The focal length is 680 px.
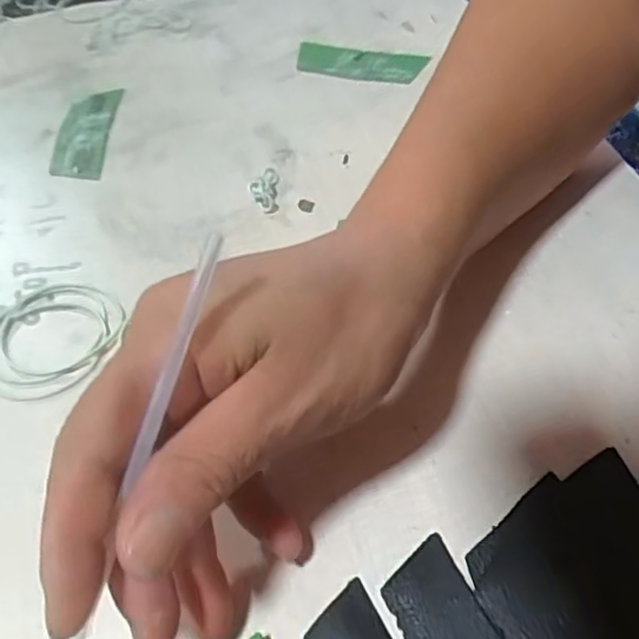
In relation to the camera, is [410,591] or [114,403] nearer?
[114,403]

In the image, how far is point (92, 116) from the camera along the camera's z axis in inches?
14.76

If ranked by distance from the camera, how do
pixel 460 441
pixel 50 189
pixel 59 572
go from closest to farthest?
1. pixel 59 572
2. pixel 460 441
3. pixel 50 189

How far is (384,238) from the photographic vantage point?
206mm

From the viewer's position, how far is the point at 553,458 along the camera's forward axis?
0.239 metres

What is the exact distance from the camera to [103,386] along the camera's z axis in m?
0.171

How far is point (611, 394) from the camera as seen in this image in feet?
0.828

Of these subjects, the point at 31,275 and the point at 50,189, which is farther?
the point at 50,189

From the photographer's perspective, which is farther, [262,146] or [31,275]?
[262,146]

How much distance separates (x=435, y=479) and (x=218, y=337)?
107 mm

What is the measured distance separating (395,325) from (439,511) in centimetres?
7.6

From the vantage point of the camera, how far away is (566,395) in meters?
0.253

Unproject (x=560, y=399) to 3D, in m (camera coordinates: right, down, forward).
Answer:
(0.090, 0.030, 0.252)

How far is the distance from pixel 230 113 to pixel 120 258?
0.365 ft

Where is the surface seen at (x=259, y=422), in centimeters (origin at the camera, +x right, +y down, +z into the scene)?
(-1.5, 2.7, 17.5)

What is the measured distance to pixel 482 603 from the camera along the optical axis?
208 mm

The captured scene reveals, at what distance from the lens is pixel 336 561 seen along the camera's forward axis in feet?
0.729

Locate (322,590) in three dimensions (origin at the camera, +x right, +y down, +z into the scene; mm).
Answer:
(1, 86, 217)

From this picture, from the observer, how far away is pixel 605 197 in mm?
314

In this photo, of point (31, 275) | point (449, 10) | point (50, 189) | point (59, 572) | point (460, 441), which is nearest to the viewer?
point (59, 572)

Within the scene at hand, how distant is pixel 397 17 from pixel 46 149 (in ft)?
0.737

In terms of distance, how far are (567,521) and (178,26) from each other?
0.376 meters

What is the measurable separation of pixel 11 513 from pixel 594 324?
9.12 inches
